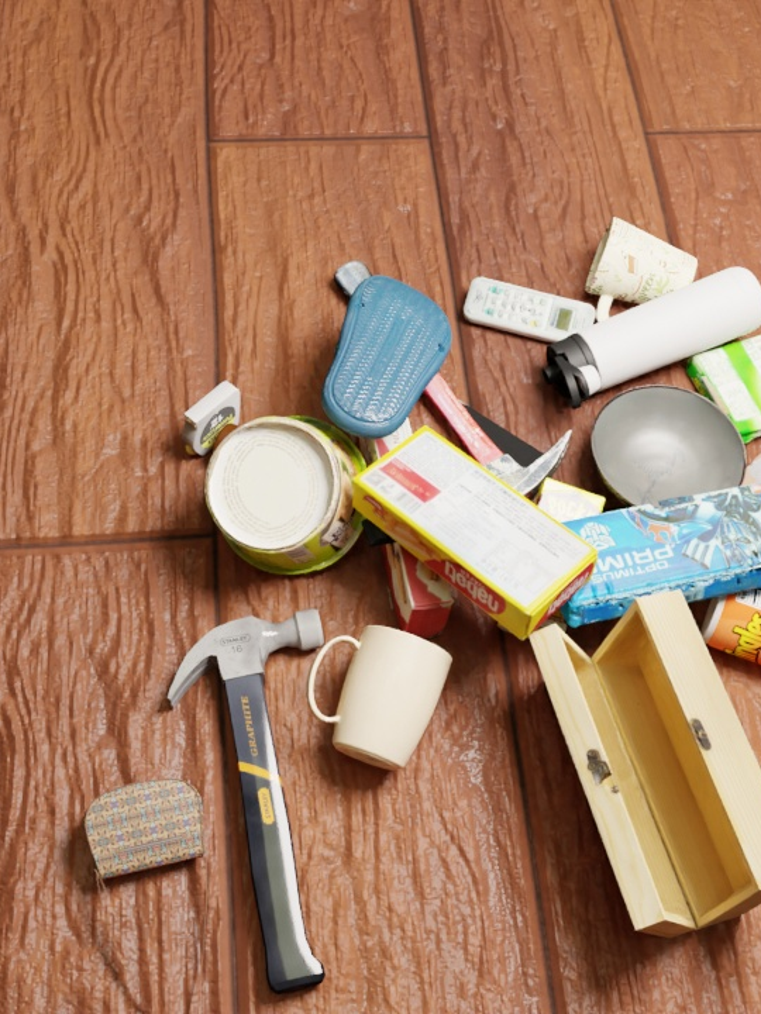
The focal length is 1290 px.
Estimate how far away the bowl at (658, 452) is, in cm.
124.3
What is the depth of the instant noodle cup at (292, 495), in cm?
114.5
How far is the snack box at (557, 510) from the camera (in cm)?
118.5
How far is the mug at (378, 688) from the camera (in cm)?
108.5
